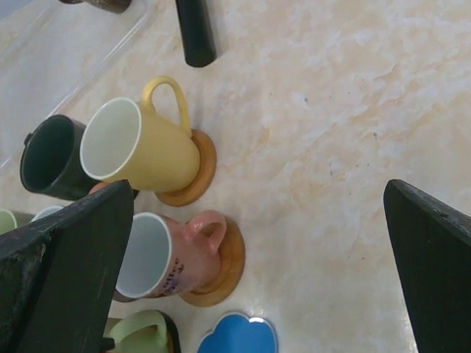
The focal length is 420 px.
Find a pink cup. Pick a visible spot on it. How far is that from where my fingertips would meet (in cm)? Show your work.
Where the fingertips would meet: at (257, 188), depth ≈ 14.9 cm
Pink cup: at (172, 253), depth ≈ 33.4 cm
Ahead = object depth - fingertip depth = 33.4 - 14.9 = 18.5 cm
Right of the fingertips ≈ -7.3 cm
Down from the fingertips ≈ 7.7 cm
Straight-line distance = √(ahead² + right² + down²) = √(18.5² + (-7.3)² + 7.7²) = 21.3 cm
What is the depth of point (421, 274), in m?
0.11
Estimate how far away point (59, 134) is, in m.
0.49
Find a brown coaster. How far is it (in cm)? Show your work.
Position in the image: (203, 297)
Edges: (198, 306), (242, 235)
Apparent size = √((242 - 198)² + (306 - 235)²) = 84 px
Actual size ≈ 7.9 cm
Distance = focal length · actual size / apparent size = 420 · 7.9 / 84 = 39.5 cm
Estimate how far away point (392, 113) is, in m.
0.38
